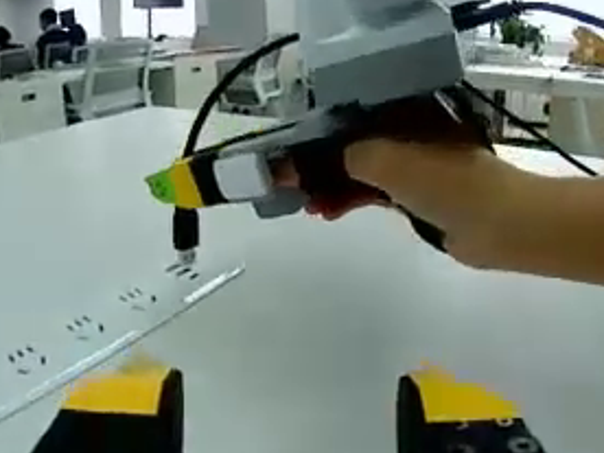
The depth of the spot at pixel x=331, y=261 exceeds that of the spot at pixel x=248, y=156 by 12.5 cm.
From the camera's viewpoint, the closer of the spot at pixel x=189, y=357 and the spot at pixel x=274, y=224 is the spot at pixel x=189, y=357.
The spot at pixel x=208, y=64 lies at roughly 283.0 cm from the camera.
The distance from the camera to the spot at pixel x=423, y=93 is 17.9 cm.
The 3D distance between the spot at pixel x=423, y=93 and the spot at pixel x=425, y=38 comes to 2.3 cm.
